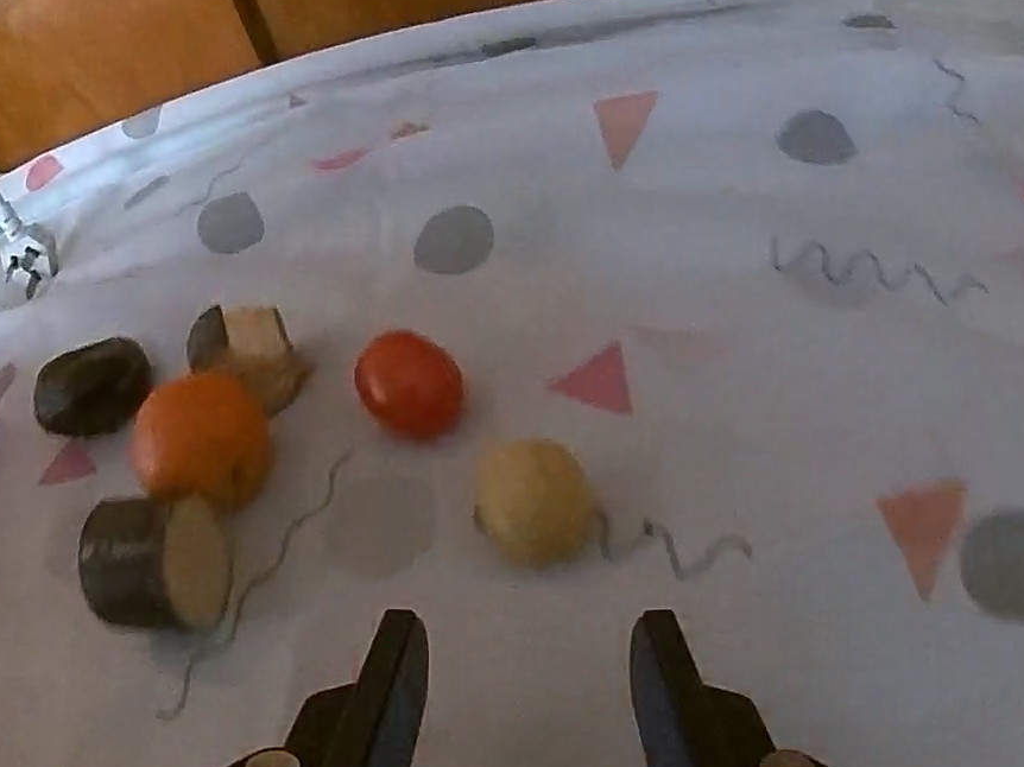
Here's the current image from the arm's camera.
For horizontal centring in the image, the cut dark cylinder has to move to the right.
To reach the red fruit @ column 410, row 381, the cut dark cylinder would have to move horizontally in the image, toward the right.
Measured against the cut dark cylinder, the pale yellow fruit @ column 535, row 500 falls to the right in the image.
The way the cut dark cylinder must go, vertically in the frame, to land at the red fruit @ column 410, row 381 is up.
Along the image's vertical axis, the pale yellow fruit @ column 535, row 500 is displaced from the red fruit @ column 410, row 381 in this direction: down.
